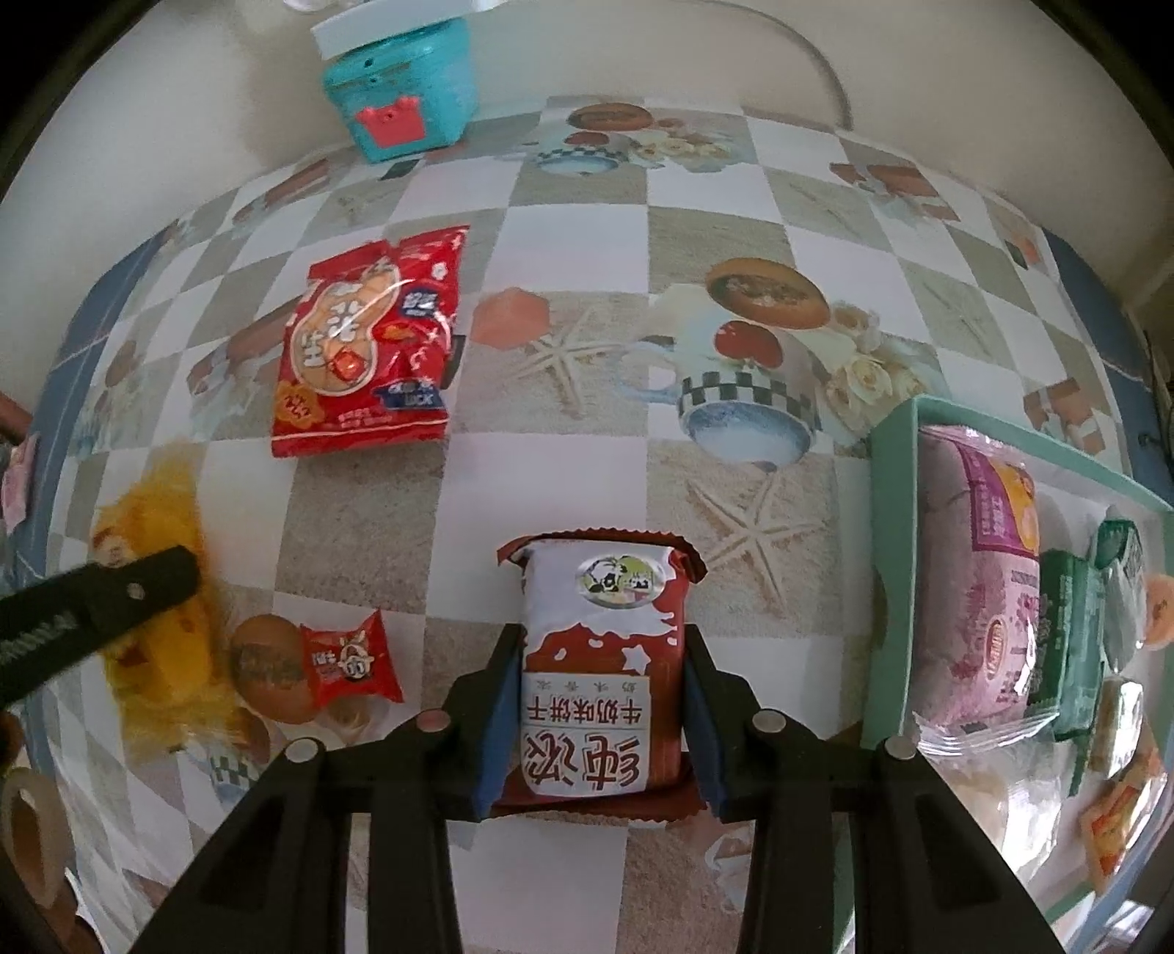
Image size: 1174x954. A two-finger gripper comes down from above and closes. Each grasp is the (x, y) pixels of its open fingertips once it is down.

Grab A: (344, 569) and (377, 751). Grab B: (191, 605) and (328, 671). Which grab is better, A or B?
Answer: A

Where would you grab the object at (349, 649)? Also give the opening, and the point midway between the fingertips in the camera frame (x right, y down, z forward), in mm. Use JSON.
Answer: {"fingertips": [[346, 588], [368, 734]], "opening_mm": 48, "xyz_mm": [-76, 46, 124]}

